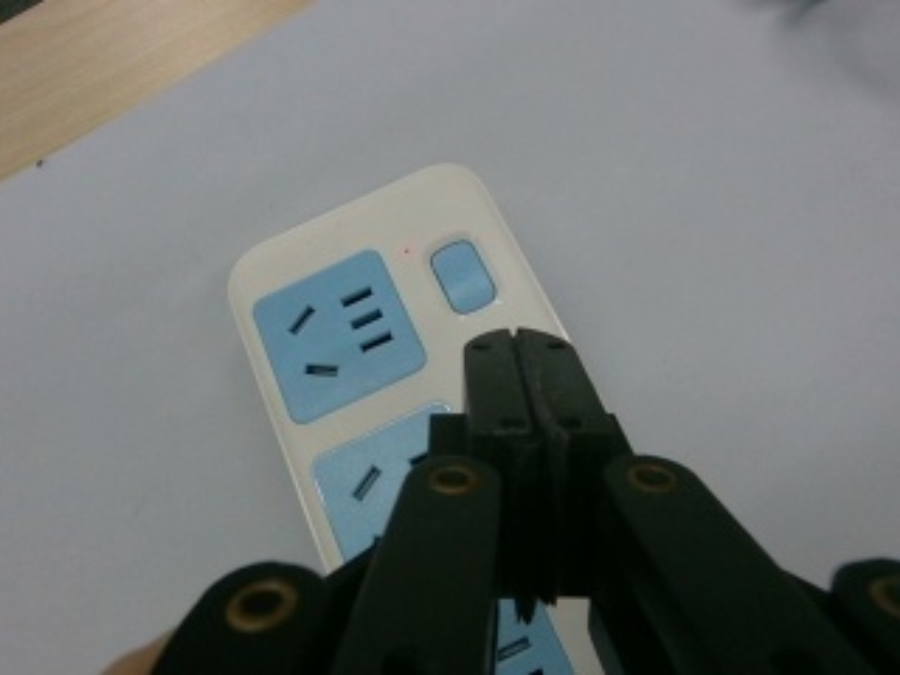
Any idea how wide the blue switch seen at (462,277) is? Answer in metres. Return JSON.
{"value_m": 0.012}
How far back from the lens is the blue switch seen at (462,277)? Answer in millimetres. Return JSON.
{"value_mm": 147}
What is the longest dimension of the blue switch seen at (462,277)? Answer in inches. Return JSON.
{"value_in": 0.7}
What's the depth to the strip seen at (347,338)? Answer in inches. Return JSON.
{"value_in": 5.7}
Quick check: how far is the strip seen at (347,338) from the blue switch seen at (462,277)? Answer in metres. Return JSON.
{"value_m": 0.031}
